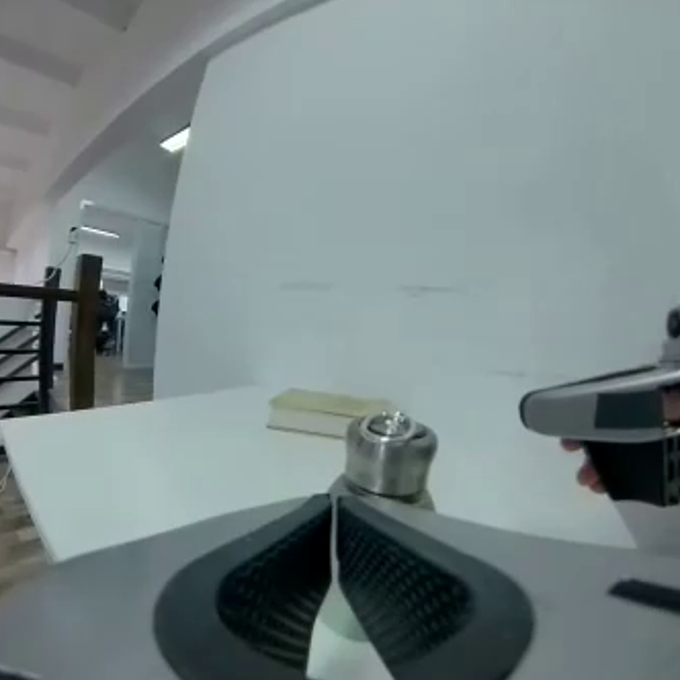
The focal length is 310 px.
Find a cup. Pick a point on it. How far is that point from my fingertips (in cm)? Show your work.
Where the fingertips would meet: at (353, 486), depth ~ 11.0 cm
Cup: at (386, 451), depth ~ 15.4 cm
Ahead = object depth - fingertip depth = 15.4 - 11.0 = 4.4 cm
Right of the fingertips ~ 2.0 cm
Down from the fingertips ~ 0.2 cm
Straight-line distance = sqrt(ahead**2 + right**2 + down**2) = sqrt(4.4**2 + 2.0**2 + 0.2**2) = 4.8 cm
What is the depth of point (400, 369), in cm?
66.7
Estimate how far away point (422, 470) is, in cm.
15.8
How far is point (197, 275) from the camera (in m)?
1.01
